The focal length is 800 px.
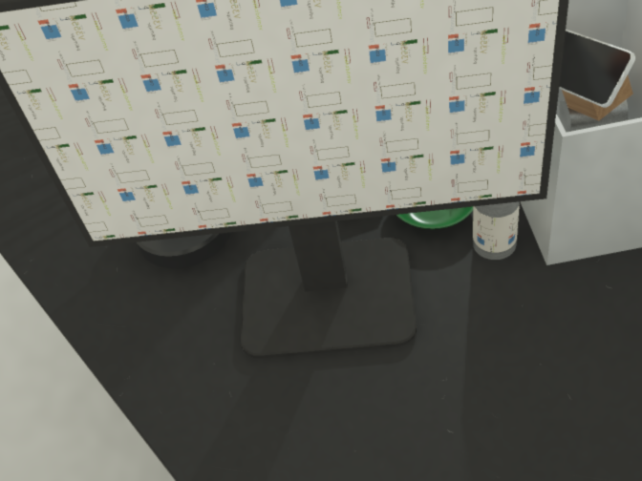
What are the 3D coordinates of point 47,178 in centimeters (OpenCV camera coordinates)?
(-43.7, -9.8, 126.1)

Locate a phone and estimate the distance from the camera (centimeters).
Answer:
(593, 69), 100.6 centimeters

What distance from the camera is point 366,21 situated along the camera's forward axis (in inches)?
28.07

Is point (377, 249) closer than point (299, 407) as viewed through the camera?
No

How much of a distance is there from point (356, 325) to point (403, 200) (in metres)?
0.184

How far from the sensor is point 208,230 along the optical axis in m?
0.923

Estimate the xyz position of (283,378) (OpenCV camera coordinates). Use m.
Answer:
(-0.046, 0.167, 0.962)

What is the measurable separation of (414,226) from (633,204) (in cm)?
28.1

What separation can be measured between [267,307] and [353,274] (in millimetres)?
120

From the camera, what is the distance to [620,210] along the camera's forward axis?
957 mm

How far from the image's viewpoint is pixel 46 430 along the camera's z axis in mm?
1689

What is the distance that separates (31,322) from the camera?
1.890m

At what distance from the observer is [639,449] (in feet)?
2.783

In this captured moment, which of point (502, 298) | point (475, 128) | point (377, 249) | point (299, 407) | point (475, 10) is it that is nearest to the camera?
point (475, 10)

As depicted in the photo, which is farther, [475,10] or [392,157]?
[392,157]

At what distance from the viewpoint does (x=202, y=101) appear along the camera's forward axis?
2.552 feet

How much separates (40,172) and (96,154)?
49.6 cm

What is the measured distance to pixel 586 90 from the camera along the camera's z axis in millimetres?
1010
